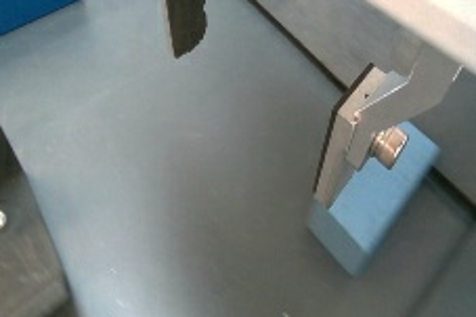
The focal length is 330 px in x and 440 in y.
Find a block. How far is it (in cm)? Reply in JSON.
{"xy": [353, 229], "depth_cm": 20.2}
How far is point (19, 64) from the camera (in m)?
0.290
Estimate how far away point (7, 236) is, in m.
0.204
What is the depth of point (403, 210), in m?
0.243
